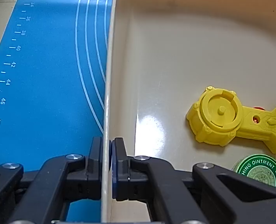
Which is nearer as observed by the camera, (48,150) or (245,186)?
(245,186)

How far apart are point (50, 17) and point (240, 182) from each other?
25.9cm

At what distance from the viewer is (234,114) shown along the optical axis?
0.763ft

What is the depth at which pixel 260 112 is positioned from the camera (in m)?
0.237

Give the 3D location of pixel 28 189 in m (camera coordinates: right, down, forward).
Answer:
(-0.030, 0.022, 0.076)

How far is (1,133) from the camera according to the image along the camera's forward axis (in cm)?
22.1

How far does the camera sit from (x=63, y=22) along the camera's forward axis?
277 mm

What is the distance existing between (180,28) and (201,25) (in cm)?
2.6

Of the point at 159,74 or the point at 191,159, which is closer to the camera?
the point at 191,159

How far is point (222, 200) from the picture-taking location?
0.073 m

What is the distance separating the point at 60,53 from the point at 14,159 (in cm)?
10.6

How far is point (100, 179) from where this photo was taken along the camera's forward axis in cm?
9.4

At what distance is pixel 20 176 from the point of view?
8.2cm

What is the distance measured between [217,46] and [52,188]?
0.253 meters

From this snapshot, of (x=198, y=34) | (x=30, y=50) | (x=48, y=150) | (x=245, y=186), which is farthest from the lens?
(x=198, y=34)

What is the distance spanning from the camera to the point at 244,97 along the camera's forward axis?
0.265 m

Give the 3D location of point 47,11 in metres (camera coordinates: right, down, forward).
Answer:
(-0.095, -0.105, 0.282)

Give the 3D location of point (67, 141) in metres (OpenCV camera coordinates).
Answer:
(-0.055, 0.024, 0.226)

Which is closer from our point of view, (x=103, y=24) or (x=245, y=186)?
(x=245, y=186)

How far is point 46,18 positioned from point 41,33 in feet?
0.068

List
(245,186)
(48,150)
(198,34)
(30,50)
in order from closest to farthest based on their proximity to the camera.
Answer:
(245,186), (48,150), (30,50), (198,34)

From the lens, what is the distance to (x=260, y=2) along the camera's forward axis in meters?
0.291

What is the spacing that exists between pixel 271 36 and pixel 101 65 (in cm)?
19.7
